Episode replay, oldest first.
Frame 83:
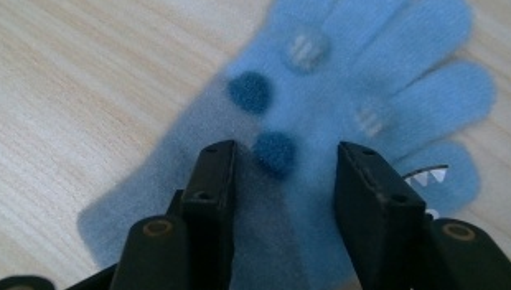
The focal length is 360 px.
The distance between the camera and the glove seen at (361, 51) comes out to 11 cm.
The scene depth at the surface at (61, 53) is 12 cm.
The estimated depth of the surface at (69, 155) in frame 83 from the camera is 11 cm.
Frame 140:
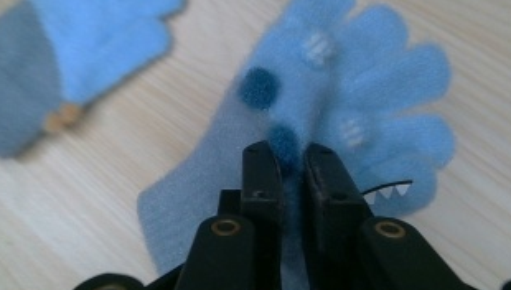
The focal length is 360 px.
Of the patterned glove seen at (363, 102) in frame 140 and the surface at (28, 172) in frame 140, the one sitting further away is the surface at (28, 172) in frame 140.
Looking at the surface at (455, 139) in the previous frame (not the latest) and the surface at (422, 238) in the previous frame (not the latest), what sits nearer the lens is the surface at (422, 238) in the previous frame (not the latest).
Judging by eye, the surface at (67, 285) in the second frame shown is 17 cm from the camera.
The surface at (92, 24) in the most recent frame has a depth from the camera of 19 cm.
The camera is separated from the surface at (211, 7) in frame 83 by 12 cm.
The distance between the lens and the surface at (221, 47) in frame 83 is 12 cm.
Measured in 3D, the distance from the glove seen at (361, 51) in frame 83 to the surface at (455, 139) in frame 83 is 4 cm.
